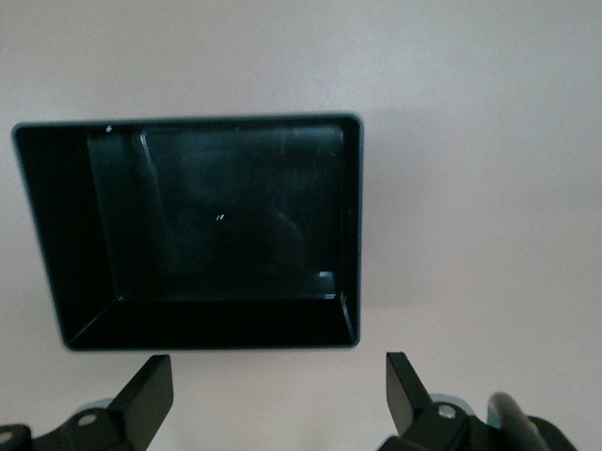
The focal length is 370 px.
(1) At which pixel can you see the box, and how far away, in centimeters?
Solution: (221,235), 45.3 centimetres
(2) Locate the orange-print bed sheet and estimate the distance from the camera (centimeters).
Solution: not in frame
